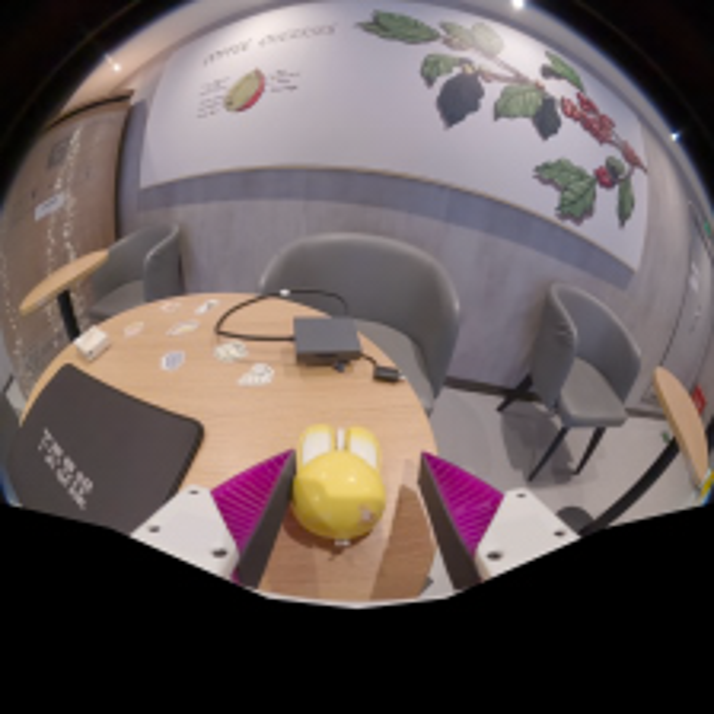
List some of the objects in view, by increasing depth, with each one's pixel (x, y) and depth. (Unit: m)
- white sticker: [173, 361]; 0.278 m
- white sticker: [259, 374]; 0.284 m
- black hub with cable: [326, 342]; 0.296 m
- white sticker: [231, 352]; 0.308 m
- gray chair: [400, 298]; 1.017 m

